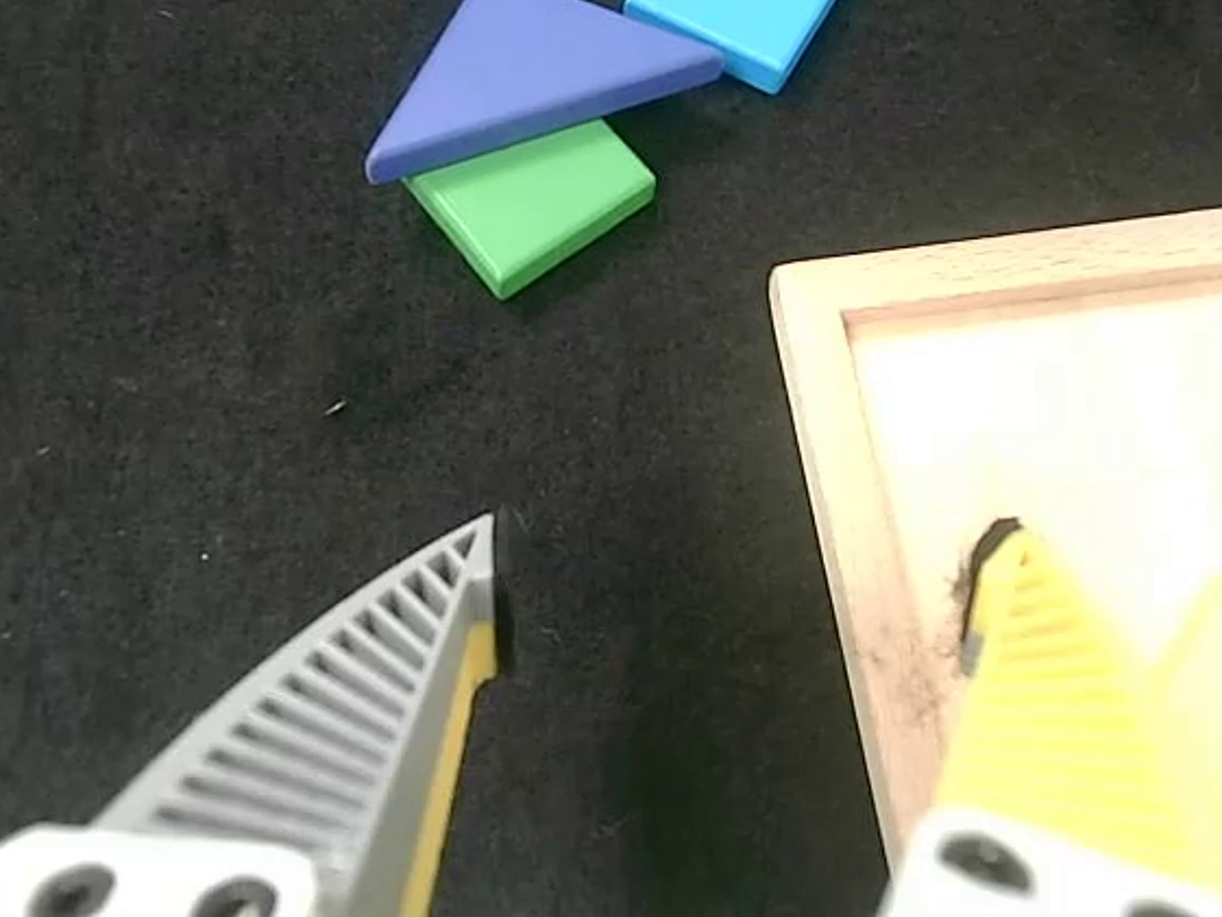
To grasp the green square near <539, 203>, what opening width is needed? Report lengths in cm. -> 2.2 centimeters
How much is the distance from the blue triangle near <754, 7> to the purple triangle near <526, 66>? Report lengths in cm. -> 4.7 centimeters
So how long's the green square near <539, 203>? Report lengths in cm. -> 3.5 centimeters
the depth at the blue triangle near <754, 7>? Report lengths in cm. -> 18.5 centimeters
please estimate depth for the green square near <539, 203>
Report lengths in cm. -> 17.3 centimeters
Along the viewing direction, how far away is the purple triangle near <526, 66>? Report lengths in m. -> 0.173 meters
